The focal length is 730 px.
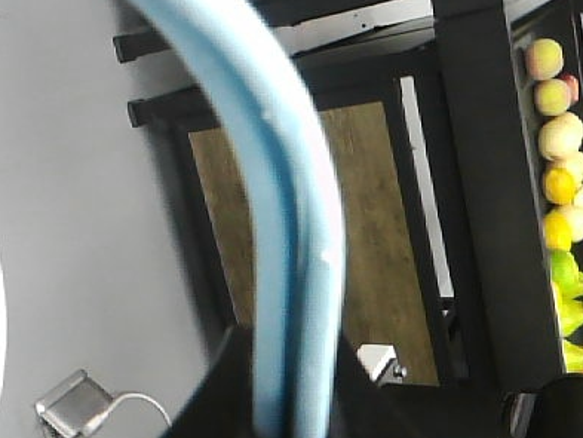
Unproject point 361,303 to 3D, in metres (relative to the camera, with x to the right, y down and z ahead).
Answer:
(0.132, 0.161, 1.397)

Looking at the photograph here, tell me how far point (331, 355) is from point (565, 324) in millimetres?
1332

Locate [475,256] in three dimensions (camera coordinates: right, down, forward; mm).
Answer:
(309, 62, 1237)

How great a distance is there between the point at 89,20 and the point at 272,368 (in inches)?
54.78

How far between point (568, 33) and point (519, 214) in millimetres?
578

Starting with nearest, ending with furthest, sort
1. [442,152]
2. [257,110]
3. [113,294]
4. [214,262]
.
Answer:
[257,110] < [442,152] < [113,294] < [214,262]

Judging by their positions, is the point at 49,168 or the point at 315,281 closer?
the point at 315,281

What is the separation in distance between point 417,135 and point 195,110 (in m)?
0.46

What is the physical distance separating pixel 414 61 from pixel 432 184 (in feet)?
0.69

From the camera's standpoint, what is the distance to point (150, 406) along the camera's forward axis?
1.46 meters

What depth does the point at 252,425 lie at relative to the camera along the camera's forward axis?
0.08 metres

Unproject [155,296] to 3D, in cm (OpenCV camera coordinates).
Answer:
(-27.6, 15.6, 148.7)

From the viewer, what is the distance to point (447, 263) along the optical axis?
125.6 centimetres

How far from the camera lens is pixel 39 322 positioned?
1.23 m

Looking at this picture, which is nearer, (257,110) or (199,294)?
(257,110)

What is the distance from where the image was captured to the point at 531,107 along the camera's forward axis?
1432 mm

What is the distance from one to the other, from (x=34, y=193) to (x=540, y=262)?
843 millimetres

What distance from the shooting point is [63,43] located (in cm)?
130.8

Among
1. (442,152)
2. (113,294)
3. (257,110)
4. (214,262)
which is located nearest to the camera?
(257,110)

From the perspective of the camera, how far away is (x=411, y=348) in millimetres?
1376

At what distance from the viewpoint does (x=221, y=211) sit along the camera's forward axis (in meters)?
1.51

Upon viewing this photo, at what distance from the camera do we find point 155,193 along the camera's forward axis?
4.937 feet
